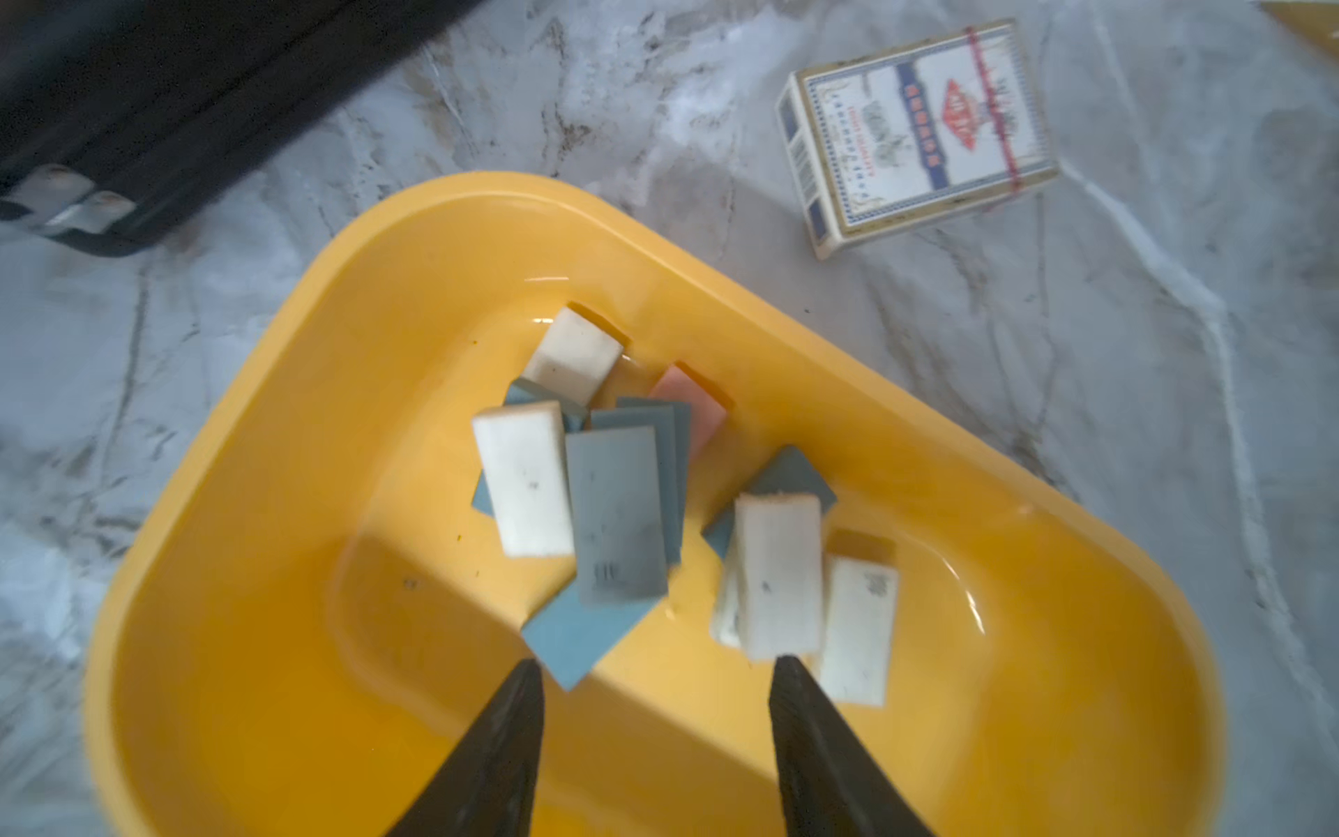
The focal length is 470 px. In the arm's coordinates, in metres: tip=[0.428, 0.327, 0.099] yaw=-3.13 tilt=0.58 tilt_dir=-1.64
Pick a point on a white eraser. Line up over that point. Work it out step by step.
White eraser: at (518, 434)
Where the gripper would land: (653, 602)
Gap right in the image ≈ -0.039 m
Gap up in the image ≈ 0.049 m
Image right, in the arm's axes = (cos(yaw), sin(yaw)) = (cos(-3.13), sin(-3.13)) = (-1.000, -0.012)
Image up, in the arm's axes = (-sin(yaw), cos(yaw)) = (0.012, -1.000)
Move = gap right × image right + gap up × image up = -0.039 × (-1.000, -0.012) + 0.049 × (0.012, -1.000) = (0.040, -0.049) m
Target = tip + move = (0.428, 0.327) + (0.040, -0.049) = (0.468, 0.278) m
Distance to move = √(0.040² + (-0.049)²) = 0.063 m
Lined up before the move (within 0.02 m)? 0.063 ≥ 0.02, so no
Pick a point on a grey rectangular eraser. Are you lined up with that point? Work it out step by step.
Grey rectangular eraser: at (611, 457)
Where the gripper would land: (653, 602)
Gap right in the image ≈ -0.014 m
Gap up in the image ≈ 0.043 m
Image right, in the arm's axes = (cos(yaw), sin(yaw)) = (cos(-3.13), sin(-3.13)) = (-1.000, -0.012)
Image up, in the arm's axes = (-sin(yaw), cos(yaw)) = (0.012, -1.000)
Move = gap right × image right + gap up × image up = -0.014 × (-1.000, -0.012) + 0.043 × (0.012, -1.000) = (0.015, -0.043) m
Target = tip + move = (0.428, 0.327) + (0.015, -0.043) = (0.443, 0.284) m
Distance to move = √(0.015² + (-0.043)²) = 0.046 m
Lined up (within 0.02 m)? 0.046 ≥ 0.02, so no
